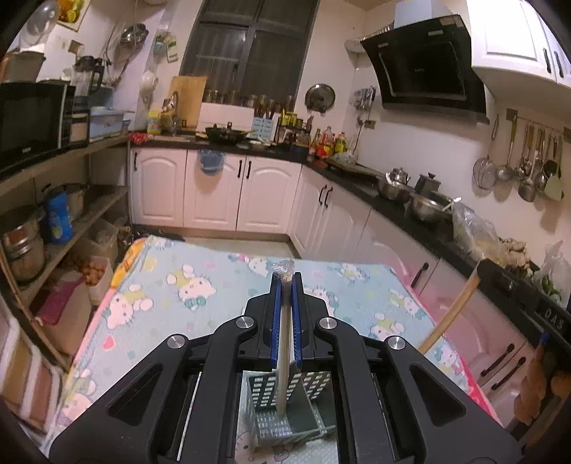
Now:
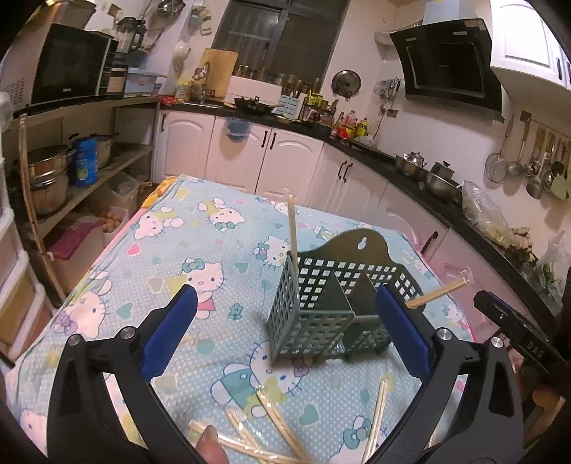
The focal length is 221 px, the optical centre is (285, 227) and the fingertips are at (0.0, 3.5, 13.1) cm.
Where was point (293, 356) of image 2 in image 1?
[273, 444]
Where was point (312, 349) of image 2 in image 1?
[288, 442]
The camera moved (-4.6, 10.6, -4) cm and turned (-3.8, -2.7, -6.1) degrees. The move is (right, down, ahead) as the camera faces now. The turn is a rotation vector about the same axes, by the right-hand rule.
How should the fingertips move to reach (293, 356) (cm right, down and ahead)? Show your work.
Match in image 1: (273, 444)
Lens distortion: too large to triangulate
Depth ≈ 23.1 cm
Right of the camera ≈ 1.0 cm
Down from the camera ≈ 15.4 cm
From the fingertips = (right, down, depth) - fingertips = (1.0, 15.4, 23.1) - (0.0, 3.5, 13.1) = (1.0, 11.9, 10.0) cm
Would closing now pinch that exact spot? no
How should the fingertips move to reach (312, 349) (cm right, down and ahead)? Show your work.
Match in image 1: (288, 442)
Lens distortion: too large to triangulate
Depth ≈ 22.6 cm
Right of the camera ≈ 3.1 cm
Down from the camera ≈ 14.1 cm
From the fingertips = (right, down, depth) - fingertips = (3.1, 14.1, 22.6) - (0.0, 3.5, 13.1) = (3.1, 10.6, 9.5) cm
Would closing now pinch that exact spot? no
